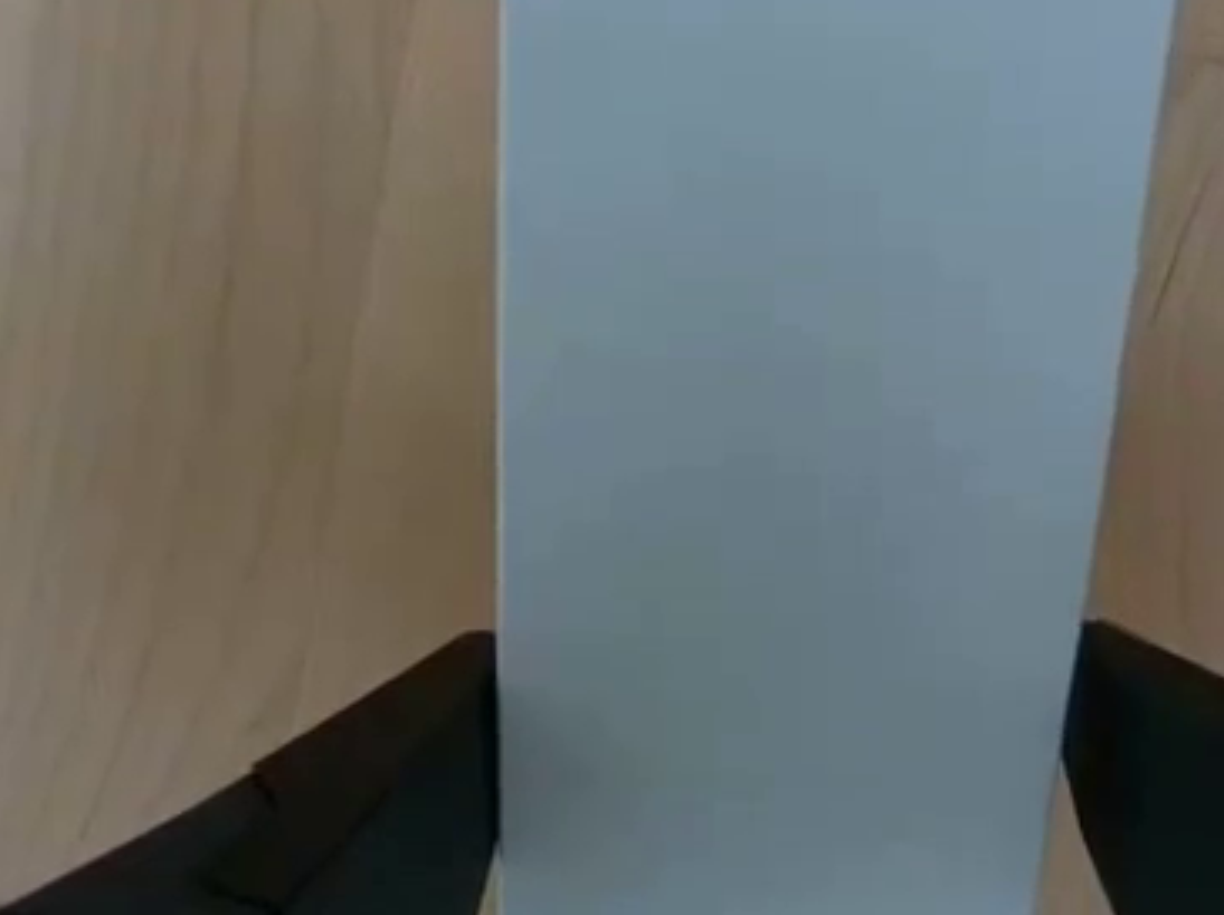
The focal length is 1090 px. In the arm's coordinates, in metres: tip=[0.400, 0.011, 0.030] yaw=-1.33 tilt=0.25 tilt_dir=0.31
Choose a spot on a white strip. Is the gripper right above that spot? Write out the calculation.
White strip: pixel (836, 62)
Where the gripper would land: (777, 680)
Error right in the image ≈ 0.003 m
Error up in the image ≈ 0.053 m
Image right, in the arm's axes = (cos(yaw), sin(yaw)) = (cos(-1.33), sin(-1.33)) = (0.238, -0.971)
Image up, in the arm's axes = (-sin(yaw), cos(yaw)) = (0.971, 0.238)
Move = error right × image right + error up × image up = 0.003 × (0.238, -0.971) + 0.053 × (0.971, 0.238) = (0.052, 0.010) m
Goal = tip + move = (0.400, 0.011) + (0.052, 0.010) = (0.452, 0.021) m
Length of the move = √(0.052² + 0.010²) = 0.053 m
Lined up (within 0.02 m)? 0.053 ≥ 0.02, so no
